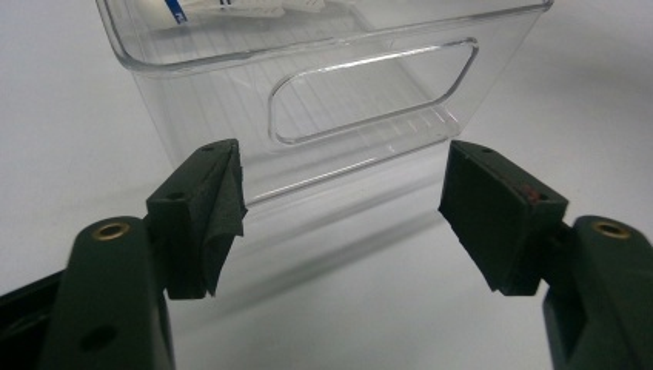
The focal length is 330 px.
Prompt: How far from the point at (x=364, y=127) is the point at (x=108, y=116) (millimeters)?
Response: 132

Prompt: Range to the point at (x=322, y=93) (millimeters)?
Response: 196

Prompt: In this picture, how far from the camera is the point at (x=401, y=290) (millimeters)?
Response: 137

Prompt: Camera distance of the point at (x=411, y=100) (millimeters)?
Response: 204

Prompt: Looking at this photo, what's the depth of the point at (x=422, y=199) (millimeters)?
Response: 164

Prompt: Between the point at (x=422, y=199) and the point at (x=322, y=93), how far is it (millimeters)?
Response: 84

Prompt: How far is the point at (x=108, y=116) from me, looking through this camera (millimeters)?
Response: 167

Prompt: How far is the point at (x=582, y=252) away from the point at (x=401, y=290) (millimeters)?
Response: 80

